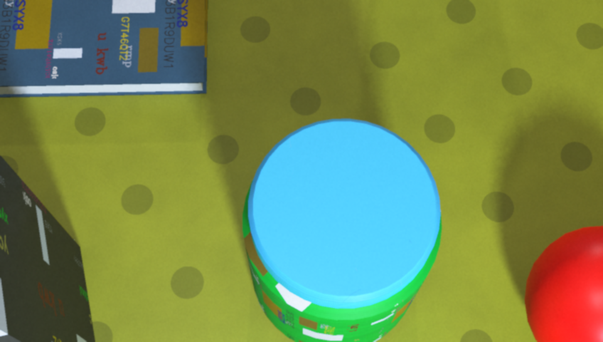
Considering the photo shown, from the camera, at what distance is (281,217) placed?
0.344 metres

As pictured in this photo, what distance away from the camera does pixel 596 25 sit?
496mm

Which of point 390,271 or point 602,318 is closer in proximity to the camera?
point 390,271

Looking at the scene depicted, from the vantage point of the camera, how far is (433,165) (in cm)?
46.7

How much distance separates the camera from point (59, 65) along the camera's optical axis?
0.470 m

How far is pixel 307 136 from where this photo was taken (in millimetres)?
356

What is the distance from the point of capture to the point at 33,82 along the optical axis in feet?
1.531

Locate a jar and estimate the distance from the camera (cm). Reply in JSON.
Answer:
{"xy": [340, 231], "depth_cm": 34.2}

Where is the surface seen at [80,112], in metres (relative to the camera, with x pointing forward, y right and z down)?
(0.476, -0.118, -0.031)

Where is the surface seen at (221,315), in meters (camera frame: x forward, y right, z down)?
(0.440, -0.039, 0.071)

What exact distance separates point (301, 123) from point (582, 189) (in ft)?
0.491

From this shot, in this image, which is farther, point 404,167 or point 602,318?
point 602,318

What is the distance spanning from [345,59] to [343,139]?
0.463 ft

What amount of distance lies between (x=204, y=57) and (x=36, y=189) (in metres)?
0.111

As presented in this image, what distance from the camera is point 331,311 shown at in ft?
1.146

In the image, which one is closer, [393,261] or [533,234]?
[393,261]

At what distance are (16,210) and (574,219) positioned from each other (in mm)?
275

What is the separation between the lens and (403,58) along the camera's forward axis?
0.488 meters
